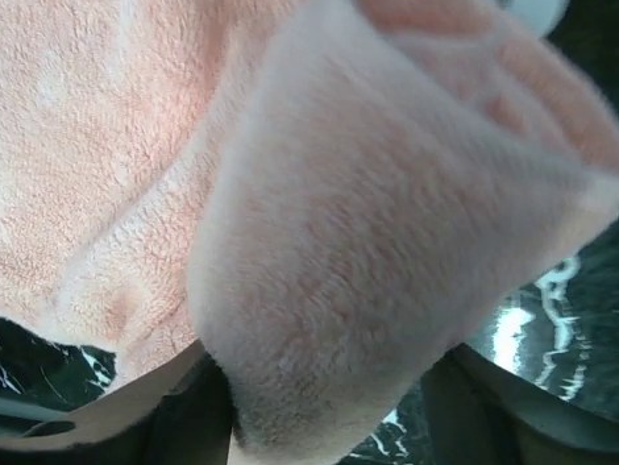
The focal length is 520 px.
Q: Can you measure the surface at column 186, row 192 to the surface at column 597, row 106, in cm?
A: 11.7 cm
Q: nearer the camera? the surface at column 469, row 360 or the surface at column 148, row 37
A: The surface at column 469, row 360
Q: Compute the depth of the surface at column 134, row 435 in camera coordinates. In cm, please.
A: 7.0 cm
